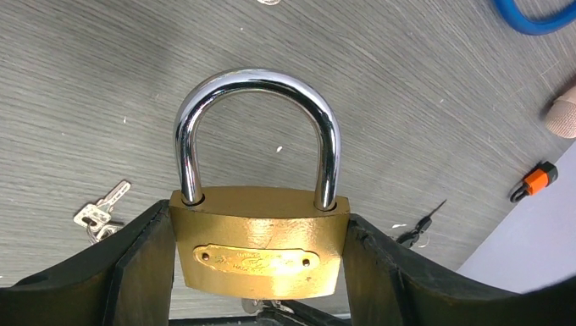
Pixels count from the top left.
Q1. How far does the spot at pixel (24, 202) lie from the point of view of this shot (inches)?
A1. 8.0 inches

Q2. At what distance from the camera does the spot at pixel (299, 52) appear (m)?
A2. 0.244 meters

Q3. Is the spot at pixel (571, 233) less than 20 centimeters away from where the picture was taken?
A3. No

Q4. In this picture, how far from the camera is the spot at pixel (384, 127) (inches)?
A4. 13.0 inches

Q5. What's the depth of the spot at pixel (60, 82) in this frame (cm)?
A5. 18.1 centimeters

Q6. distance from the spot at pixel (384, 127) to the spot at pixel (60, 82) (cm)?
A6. 25.0 centimeters

